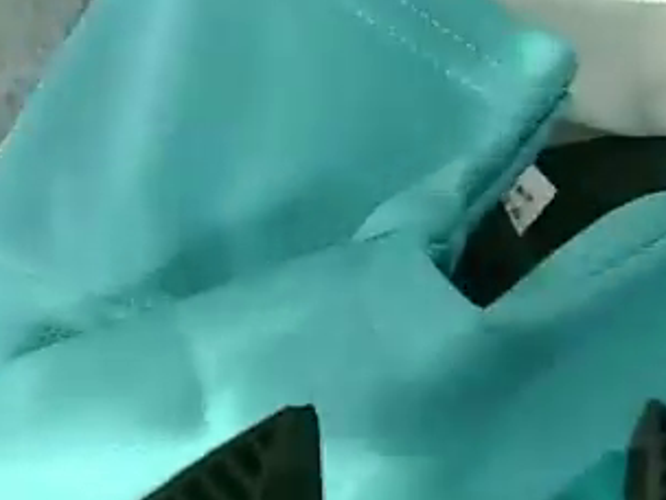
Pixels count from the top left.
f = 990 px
Question: please estimate depth for the spot at pixel x=520, y=345
A rough figure will do.
Answer: ~17 cm

Question: Find out if the spot at pixel x=454, y=404 is farther than 11 cm from the camera
Yes or no?
Answer: Yes

Question: does the spot at pixel x=612, y=51 sit closer to the lens than the spot at pixel x=95, y=64 does
Yes or no?
Answer: Yes

Question: Distance of the spot at pixel x=117, y=419 from the lens? A rough figure will do.
Answer: ~19 cm

Question: What is the distance between the camera and the spot at pixel x=246, y=314? A rough figure will do.
Answer: ~18 cm

